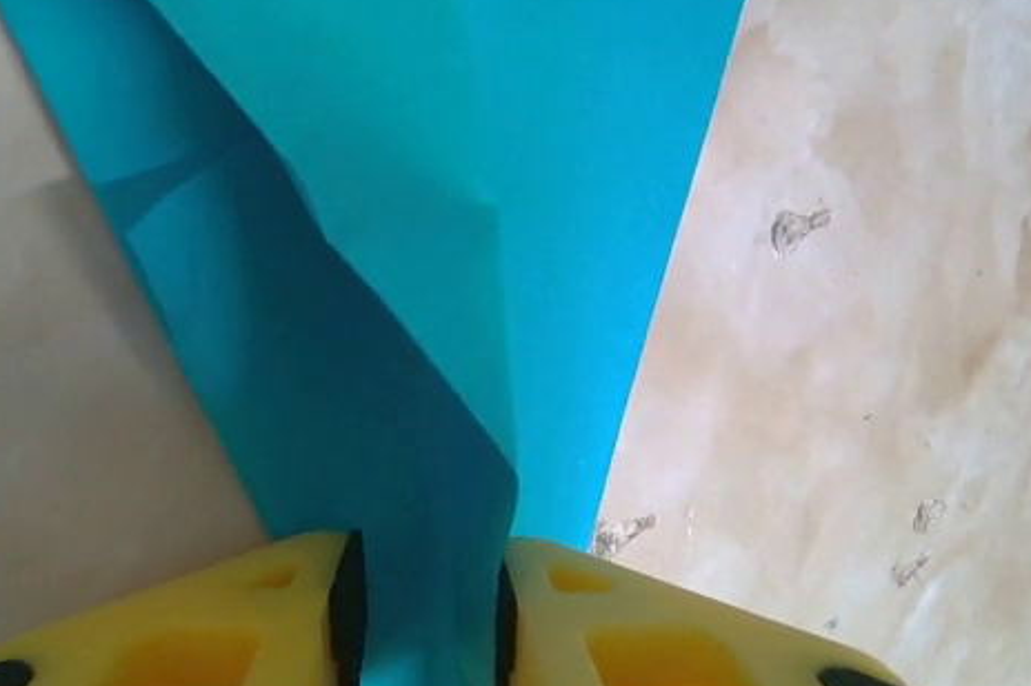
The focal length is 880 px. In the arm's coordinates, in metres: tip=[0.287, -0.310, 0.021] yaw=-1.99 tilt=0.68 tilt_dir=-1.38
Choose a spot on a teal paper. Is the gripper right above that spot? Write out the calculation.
Teal paper: at (465, 116)
Going straight down, the gripper lands at: (413, 568)
Error right in the picture ≈ 0.005 m
Error up in the picture ≈ 0.049 m
Picture right, in the arm's axes = (cos(yaw), sin(yaw)) = (cos(-1.99), sin(-1.99)) = (-0.407, -0.913)
Picture up, in the arm's axes = (-sin(yaw), cos(yaw)) = (0.913, -0.407)
Move = error right · picture right + error up · picture up = 0.005 · (-0.407, -0.913) + 0.049 · (0.913, -0.407) = (0.043, -0.025) m
Goal = tip + move = (0.287, -0.310) + (0.043, -0.025) = (0.330, -0.335) m
Distance to move = √(0.043² + (-0.025)²) = 0.050 m
Lined up (within 0.02 m)? 0.050 ≥ 0.02, so no
